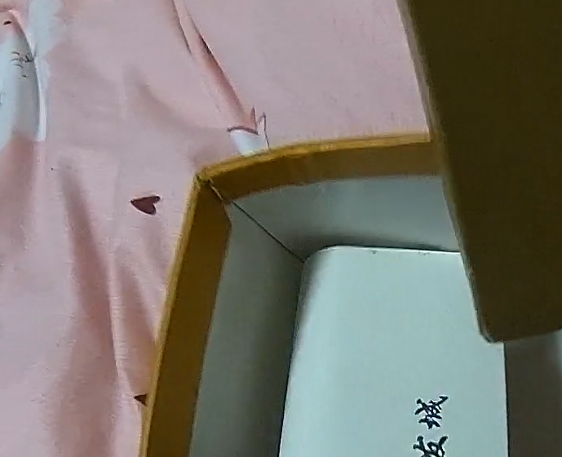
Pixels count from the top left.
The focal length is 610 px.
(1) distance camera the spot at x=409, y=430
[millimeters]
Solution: The depth is 126 millimeters.
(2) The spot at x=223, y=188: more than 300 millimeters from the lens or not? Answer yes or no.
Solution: no
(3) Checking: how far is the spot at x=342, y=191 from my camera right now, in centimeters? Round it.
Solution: The camera is 14 centimeters from the spot at x=342, y=191.
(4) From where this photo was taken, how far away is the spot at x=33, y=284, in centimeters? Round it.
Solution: It's about 32 centimeters away.
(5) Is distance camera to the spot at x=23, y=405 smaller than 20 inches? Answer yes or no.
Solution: yes
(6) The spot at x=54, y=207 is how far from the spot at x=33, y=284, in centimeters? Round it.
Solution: That's roughly 5 centimeters.
